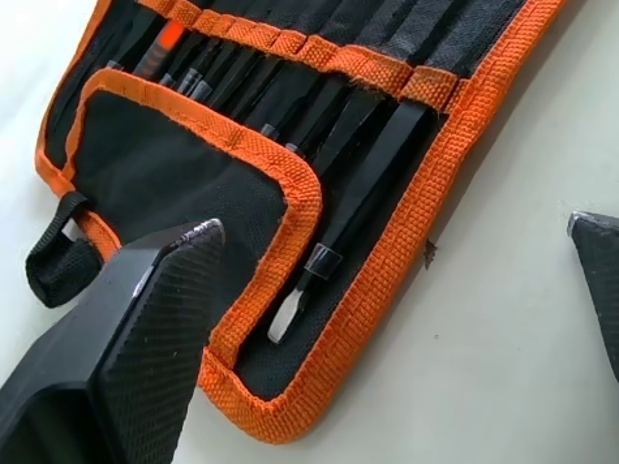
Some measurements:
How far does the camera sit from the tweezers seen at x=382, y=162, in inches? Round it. 5 in.
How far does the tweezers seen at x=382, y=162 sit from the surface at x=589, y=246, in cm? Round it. 5 cm.
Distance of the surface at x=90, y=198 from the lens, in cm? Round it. 20 cm.
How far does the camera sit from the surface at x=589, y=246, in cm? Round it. 9 cm.
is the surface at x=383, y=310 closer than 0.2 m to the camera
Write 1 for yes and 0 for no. 1
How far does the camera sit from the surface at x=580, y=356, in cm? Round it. 9 cm.
